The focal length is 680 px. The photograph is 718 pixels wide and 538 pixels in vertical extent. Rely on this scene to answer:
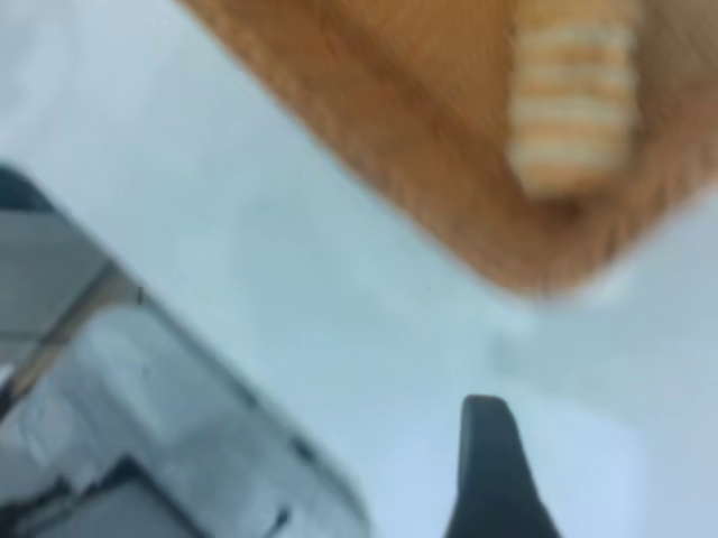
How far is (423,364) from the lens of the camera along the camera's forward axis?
0.409m

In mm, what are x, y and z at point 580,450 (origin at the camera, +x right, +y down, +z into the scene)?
(129, 99, 389)

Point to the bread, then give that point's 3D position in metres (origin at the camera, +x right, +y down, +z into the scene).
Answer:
[570,102], at (0.100, -0.079, 0.315)

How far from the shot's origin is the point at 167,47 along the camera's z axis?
1.448 feet

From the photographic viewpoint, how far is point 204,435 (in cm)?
75.4

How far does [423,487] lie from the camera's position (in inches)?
16.30

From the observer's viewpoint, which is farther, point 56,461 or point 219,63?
point 56,461

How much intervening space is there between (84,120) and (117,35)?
0.197 feet

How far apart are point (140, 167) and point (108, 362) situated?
39.9 cm

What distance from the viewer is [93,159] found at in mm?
460

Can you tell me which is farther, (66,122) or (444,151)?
(66,122)

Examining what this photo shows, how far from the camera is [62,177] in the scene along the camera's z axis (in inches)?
18.36

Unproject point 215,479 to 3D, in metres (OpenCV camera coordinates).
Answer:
(-0.149, 0.223, 0.746)

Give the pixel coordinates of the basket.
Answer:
(370, 122)

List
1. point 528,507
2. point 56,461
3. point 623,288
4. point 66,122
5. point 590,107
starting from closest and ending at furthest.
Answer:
1. point 528,507
2. point 590,107
3. point 623,288
4. point 66,122
5. point 56,461

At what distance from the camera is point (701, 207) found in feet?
1.192

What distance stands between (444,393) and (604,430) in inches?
3.54

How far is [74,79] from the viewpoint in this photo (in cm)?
46.1

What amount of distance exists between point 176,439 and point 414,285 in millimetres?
457
